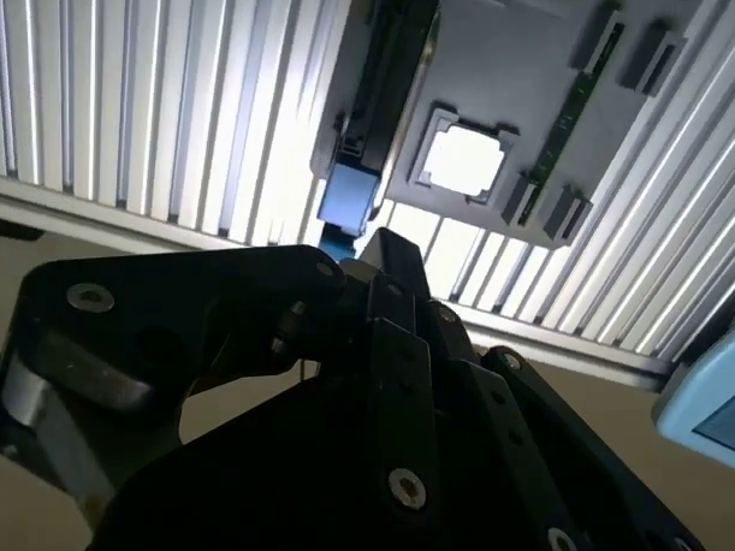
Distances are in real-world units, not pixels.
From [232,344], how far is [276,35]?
276mm

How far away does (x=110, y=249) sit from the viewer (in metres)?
0.393

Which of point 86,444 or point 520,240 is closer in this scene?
point 86,444

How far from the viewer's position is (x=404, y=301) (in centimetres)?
11.8

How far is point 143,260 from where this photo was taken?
0.087 meters

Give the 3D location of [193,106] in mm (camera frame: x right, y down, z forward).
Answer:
(-122, -119, 334)

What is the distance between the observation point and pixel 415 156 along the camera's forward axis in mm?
333

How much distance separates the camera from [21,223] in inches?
14.94

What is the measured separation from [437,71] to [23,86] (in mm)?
285

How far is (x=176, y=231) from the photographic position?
38.0 cm

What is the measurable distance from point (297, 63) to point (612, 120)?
0.720ft

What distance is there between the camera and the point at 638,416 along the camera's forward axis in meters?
0.596

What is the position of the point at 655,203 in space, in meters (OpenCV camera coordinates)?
(0.221, -0.055, 0.360)

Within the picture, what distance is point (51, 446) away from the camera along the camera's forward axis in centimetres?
7.0

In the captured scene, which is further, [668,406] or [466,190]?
[668,406]

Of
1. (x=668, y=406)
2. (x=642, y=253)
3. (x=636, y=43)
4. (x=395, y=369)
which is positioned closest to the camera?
(x=395, y=369)

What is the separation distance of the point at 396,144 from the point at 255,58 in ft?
0.581

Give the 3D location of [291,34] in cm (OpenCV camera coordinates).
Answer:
(-4.9, -15.8, 30.9)

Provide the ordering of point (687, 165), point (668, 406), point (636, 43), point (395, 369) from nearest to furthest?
point (395, 369)
point (636, 43)
point (687, 165)
point (668, 406)

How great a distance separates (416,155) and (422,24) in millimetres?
162

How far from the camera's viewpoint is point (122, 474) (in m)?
0.063

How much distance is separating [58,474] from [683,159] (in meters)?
0.406
